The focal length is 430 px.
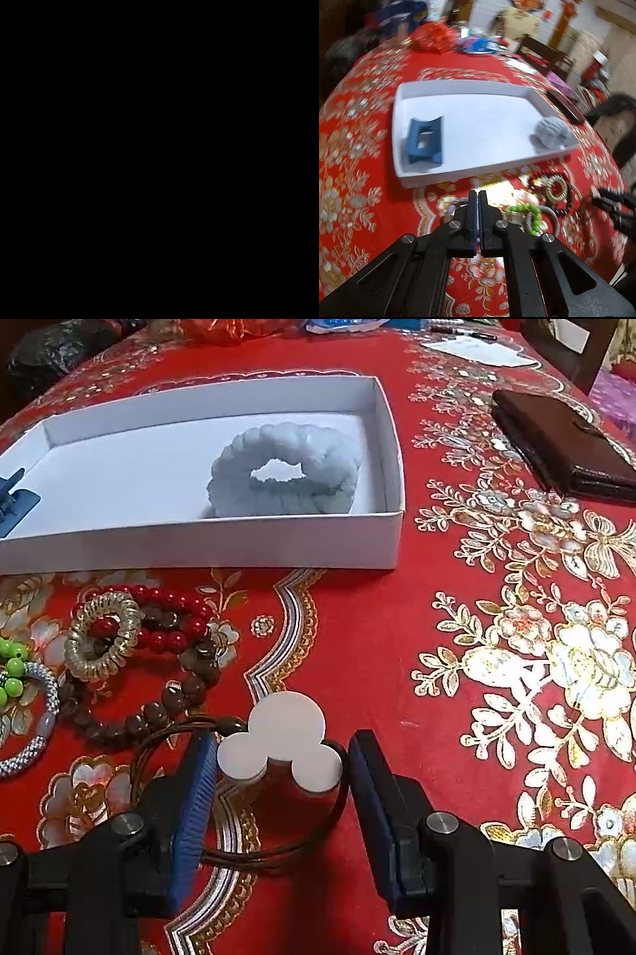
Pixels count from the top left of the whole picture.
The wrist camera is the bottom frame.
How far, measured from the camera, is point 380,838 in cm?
8.1

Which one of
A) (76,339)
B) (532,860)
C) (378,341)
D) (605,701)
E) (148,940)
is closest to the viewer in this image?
(532,860)

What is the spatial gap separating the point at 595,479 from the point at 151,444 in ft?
1.14

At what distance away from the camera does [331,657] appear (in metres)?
0.18

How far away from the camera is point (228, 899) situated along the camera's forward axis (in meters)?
0.12

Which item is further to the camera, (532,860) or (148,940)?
(148,940)

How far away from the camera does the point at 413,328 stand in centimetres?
58.3

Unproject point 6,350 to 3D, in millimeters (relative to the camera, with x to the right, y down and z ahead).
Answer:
(-804, -775, 709)

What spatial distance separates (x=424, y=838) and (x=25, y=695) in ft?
0.61

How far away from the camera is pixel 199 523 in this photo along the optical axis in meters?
0.18

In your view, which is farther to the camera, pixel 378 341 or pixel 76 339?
pixel 76 339

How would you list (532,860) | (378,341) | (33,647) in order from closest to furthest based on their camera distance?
(532,860), (33,647), (378,341)

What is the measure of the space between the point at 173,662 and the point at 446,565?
13.9 centimetres

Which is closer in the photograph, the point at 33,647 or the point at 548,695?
the point at 548,695

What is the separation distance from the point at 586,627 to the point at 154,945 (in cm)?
22.5

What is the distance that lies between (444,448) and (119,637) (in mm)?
260

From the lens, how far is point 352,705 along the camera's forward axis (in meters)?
0.16

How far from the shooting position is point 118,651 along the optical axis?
0.16 meters

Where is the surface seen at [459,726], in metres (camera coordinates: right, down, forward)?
(0.054, 0.034, 0.155)

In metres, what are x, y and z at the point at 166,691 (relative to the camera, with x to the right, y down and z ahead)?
(-0.059, 0.022, 0.160)

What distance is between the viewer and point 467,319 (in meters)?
0.68

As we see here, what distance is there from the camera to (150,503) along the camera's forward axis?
0.25m
